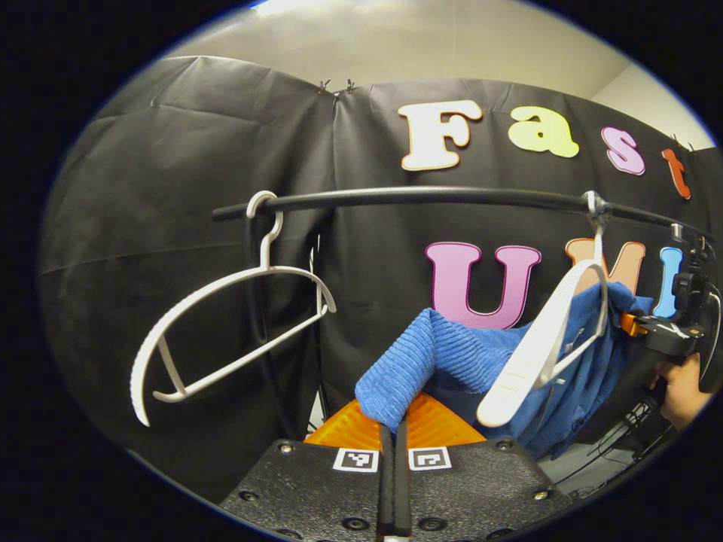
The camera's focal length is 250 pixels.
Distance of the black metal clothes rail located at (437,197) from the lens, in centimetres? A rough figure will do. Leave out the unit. 19
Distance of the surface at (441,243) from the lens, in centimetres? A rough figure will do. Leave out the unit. 63
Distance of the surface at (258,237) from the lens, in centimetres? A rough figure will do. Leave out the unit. 24
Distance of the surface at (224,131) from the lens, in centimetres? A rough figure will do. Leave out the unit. 44
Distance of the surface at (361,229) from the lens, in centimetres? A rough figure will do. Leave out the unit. 73
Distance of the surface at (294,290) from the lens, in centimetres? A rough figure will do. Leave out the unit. 65
